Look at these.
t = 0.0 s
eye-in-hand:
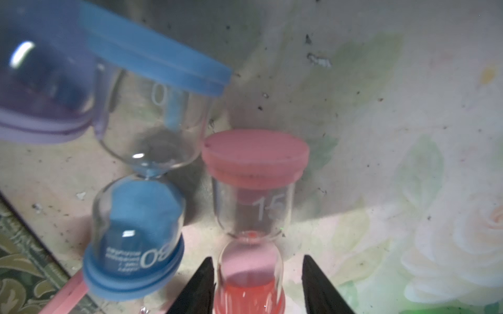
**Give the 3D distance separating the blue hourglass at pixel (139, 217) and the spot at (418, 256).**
18.4 centimetres.

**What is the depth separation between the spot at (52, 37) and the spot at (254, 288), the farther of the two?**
3.0 centimetres.

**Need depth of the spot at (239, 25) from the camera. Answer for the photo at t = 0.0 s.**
7.7 centimetres.

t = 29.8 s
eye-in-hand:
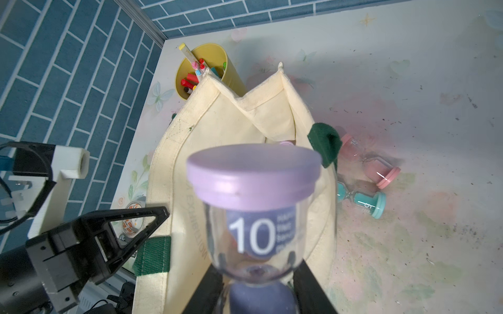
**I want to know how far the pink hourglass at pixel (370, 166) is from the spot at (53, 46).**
76.8 centimetres.

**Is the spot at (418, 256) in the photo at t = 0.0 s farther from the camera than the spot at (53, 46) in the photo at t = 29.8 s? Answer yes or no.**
No.

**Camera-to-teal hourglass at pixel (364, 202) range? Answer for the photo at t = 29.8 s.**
30.5 centimetres.

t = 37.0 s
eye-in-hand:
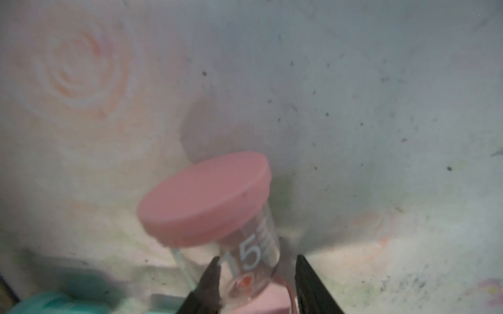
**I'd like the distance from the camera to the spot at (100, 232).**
9.9 centimetres.

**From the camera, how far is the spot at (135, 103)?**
7.7 centimetres.

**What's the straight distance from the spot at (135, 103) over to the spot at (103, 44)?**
2.3 centimetres.

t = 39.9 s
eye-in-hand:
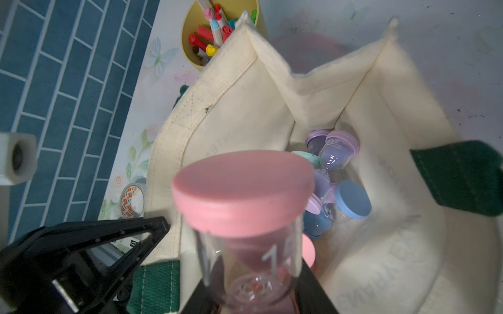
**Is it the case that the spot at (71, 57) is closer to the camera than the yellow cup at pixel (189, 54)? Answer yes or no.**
No.

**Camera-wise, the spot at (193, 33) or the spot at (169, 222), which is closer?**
The spot at (169, 222).

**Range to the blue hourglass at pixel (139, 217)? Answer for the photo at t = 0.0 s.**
7.9 centimetres.

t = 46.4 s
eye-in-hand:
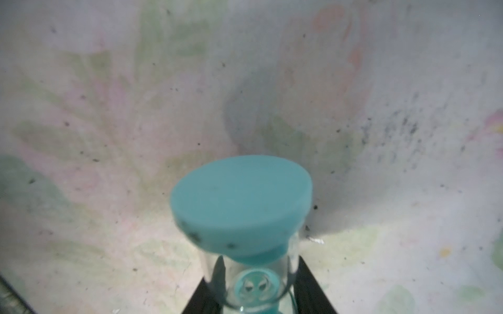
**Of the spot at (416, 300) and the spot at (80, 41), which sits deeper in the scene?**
The spot at (416, 300).

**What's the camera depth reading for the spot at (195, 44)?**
7.4 centimetres.

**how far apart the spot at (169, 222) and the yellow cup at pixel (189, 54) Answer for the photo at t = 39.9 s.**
22.6 centimetres.

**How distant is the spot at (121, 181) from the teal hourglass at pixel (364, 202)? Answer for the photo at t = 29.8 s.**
67.1 centimetres.

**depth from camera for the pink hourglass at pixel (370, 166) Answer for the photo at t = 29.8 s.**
31.9 centimetres.

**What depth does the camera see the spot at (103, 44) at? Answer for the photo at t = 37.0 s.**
7.0 centimetres.

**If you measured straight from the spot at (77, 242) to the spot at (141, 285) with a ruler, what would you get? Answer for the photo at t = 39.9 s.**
6.5 centimetres.

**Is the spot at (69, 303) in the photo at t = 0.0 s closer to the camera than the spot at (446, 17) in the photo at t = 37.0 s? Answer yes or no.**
No.

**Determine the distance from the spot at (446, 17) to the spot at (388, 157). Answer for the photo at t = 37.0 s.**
5.1 centimetres.

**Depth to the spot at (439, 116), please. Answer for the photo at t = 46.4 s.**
8.4 centimetres.

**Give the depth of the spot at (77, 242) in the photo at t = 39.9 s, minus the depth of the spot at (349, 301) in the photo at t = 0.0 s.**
-2.6 centimetres.

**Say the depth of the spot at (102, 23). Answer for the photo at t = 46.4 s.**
7.1 centimetres.

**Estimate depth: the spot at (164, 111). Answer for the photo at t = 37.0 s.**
7.7 centimetres.

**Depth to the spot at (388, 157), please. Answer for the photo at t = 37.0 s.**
8.2 centimetres.

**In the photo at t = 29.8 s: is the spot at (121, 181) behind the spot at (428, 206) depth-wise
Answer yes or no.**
Yes.

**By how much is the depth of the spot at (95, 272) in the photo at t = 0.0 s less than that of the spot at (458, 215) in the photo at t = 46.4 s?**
2.7 centimetres.

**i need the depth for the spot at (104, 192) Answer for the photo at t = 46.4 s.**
9.6 centimetres.

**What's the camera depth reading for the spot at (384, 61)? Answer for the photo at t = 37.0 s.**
7.0 centimetres.

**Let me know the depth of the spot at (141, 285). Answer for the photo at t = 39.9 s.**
15.5 centimetres.

